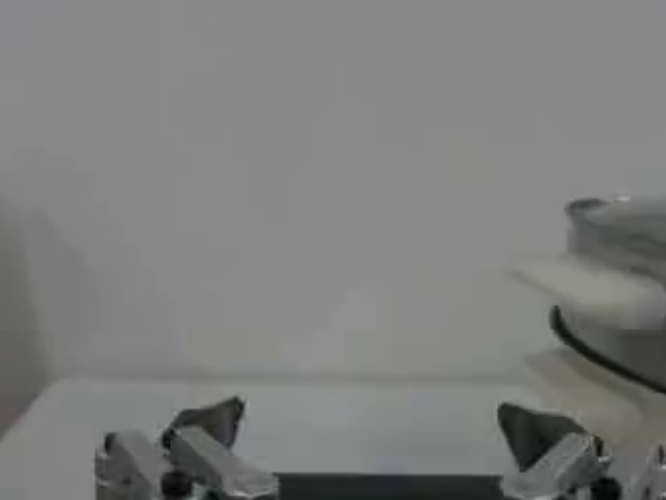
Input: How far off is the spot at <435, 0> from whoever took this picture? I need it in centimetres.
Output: 61.4 cm
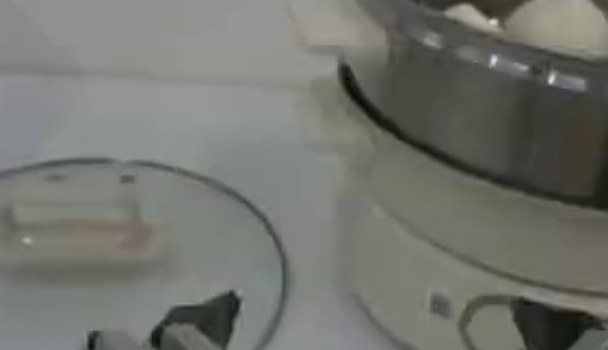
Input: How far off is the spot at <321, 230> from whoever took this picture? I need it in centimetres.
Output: 56.0 cm
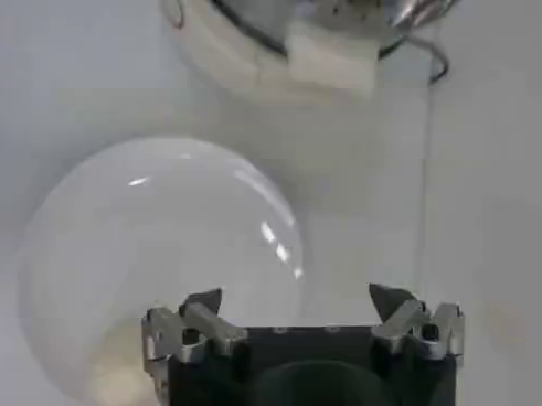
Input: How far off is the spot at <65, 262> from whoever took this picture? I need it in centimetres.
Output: 37.8 cm
